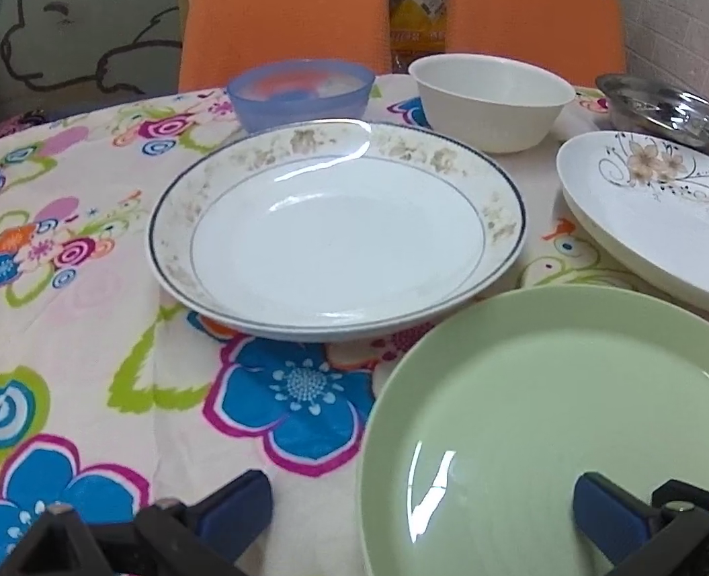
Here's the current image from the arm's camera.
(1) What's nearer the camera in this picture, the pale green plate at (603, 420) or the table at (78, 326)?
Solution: The pale green plate.
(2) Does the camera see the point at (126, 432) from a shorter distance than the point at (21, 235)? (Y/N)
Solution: Y.
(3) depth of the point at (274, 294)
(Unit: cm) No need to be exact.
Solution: 22 cm.
